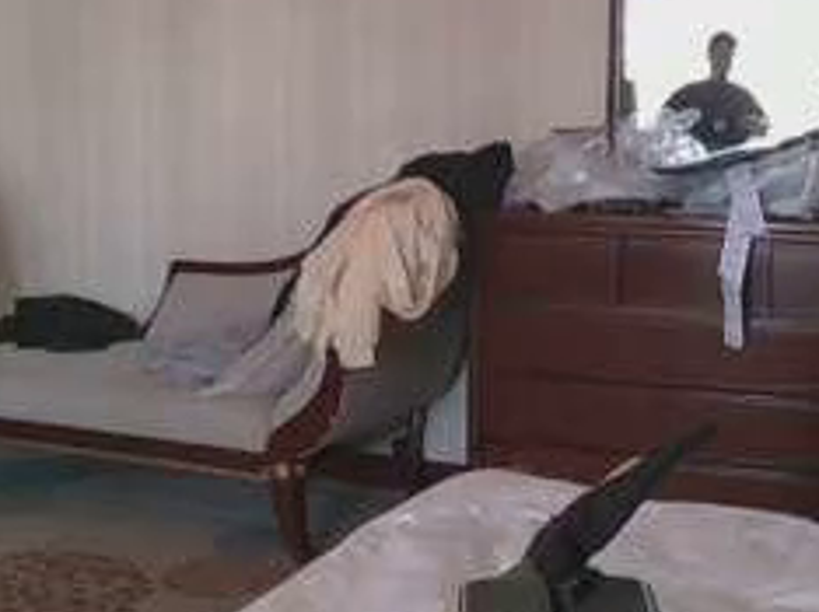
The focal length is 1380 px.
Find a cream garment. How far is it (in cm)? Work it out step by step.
Position in the image: (390, 257)
Edges: (306, 340), (445, 201)
Span in pixels = sqrt((445 - 306)^2 + (340 - 201)^2) = 197 px
True span: about 47.7 cm
Depth = focal length * true span / span in pixels = 1380 * 47.7 / 197 = 334.1 cm
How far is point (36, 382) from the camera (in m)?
3.805
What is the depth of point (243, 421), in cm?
347.4
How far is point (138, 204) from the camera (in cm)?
445.6
